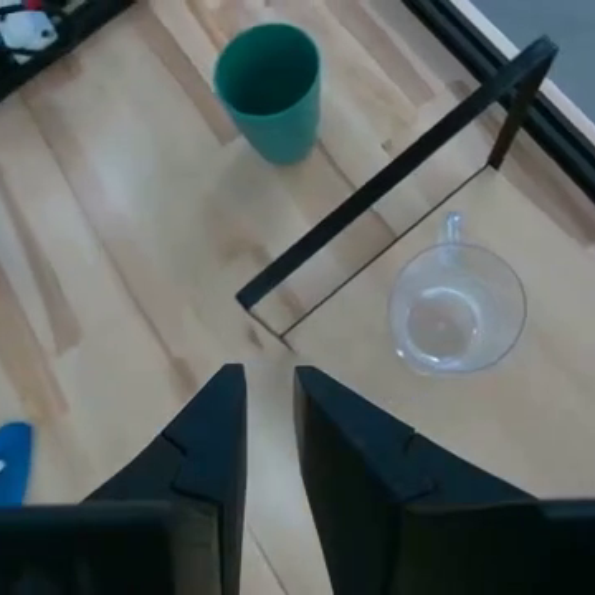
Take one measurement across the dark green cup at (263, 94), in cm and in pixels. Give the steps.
True size ≈ 7.6 cm
Edge pixels: (215, 94), (319, 94)
Apparent size = 319 - 215 = 104 px
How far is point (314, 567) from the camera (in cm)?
40.4
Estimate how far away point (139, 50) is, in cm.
54.6
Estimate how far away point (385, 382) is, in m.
0.376
